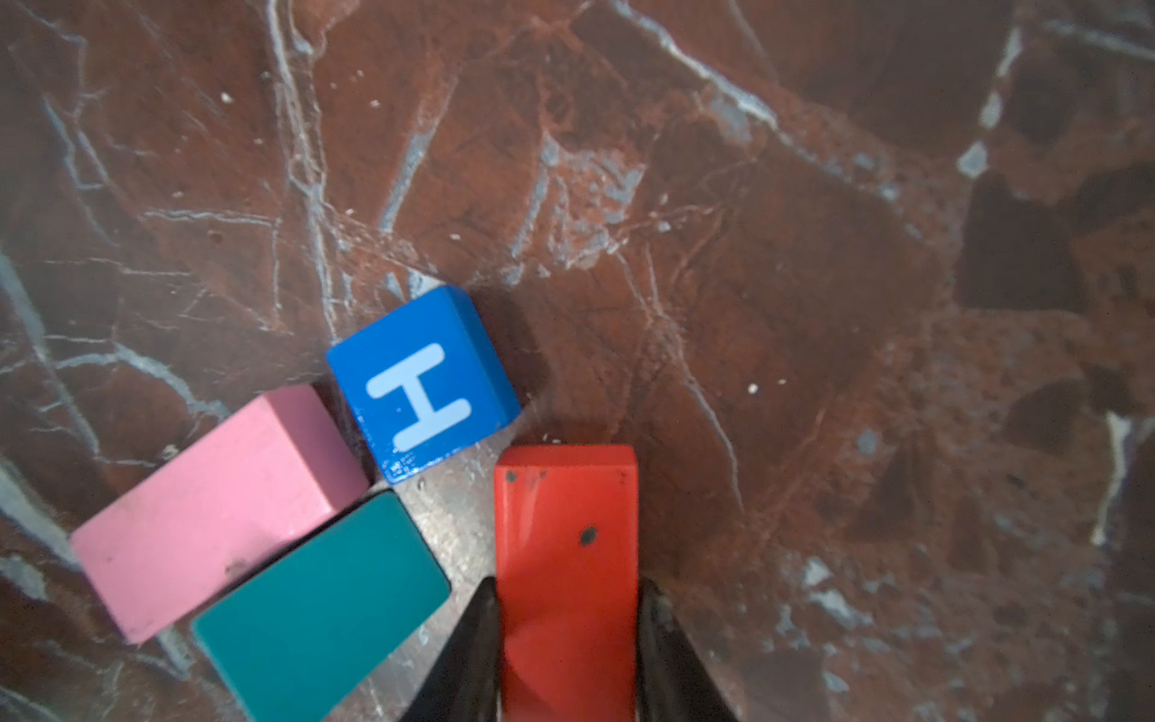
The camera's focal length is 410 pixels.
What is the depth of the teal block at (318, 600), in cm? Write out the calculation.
Real size ≈ 3.0 cm
Edge pixels: (285, 552), (369, 673)
Size in the image = √((369 - 285)² + (673 - 552)²) = 147 px
Depth = focal length × real size / size in the image = 410 × 3.0 / 147 = 8.4 cm
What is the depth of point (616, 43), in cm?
8.9
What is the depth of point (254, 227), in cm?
10.0
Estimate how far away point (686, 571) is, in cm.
9.7
